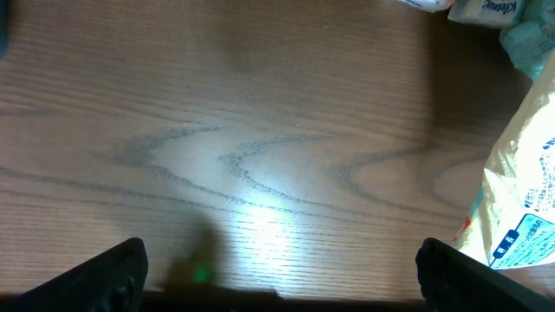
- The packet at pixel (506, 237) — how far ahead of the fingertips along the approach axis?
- 2.8 inches
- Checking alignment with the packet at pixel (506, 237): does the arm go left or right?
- Right
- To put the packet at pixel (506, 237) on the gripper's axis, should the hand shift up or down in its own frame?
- Down
